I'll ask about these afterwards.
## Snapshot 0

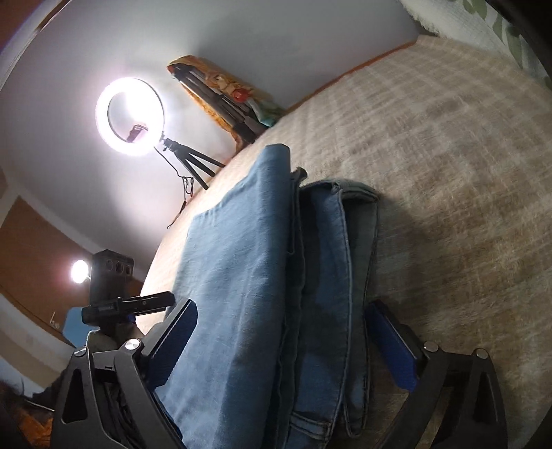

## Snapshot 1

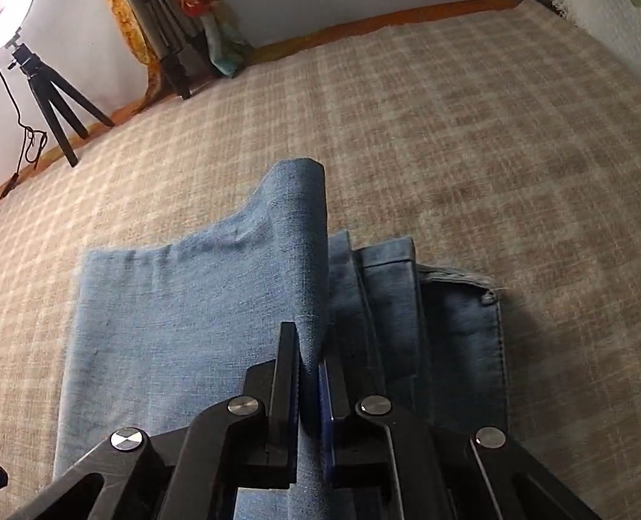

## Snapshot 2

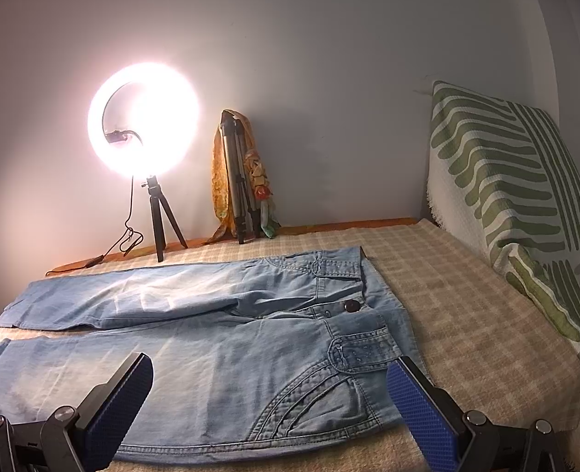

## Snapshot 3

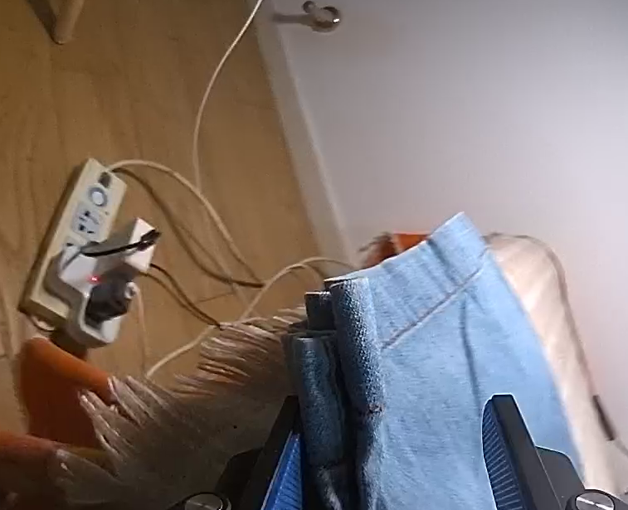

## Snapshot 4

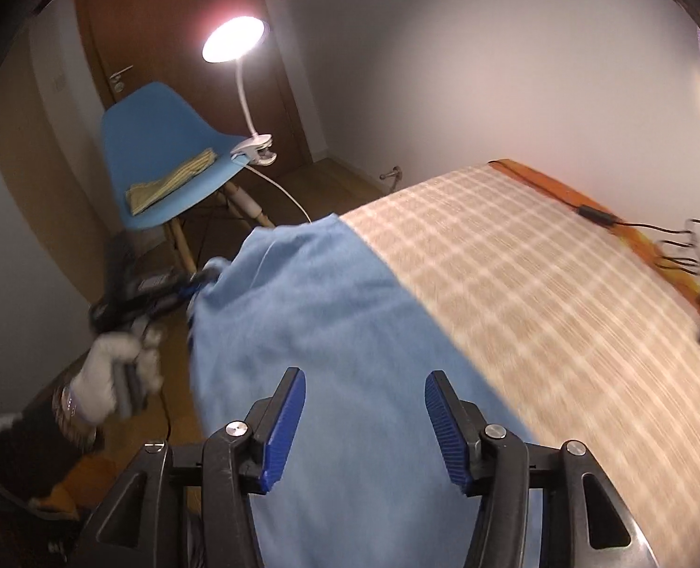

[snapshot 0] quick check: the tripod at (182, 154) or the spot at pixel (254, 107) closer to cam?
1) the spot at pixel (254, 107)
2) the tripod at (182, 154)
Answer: 1
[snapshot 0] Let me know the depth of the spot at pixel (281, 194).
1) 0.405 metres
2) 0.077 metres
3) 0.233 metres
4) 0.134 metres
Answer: 4
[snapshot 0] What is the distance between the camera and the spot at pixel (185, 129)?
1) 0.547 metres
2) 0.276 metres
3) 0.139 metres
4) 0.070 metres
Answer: 1
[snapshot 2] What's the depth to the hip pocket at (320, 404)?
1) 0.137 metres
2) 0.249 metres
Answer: 2
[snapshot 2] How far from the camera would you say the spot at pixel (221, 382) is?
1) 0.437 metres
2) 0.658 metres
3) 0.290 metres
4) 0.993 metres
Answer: 3
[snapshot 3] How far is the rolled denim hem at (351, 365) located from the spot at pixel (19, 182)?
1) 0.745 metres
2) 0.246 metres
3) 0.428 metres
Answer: 3
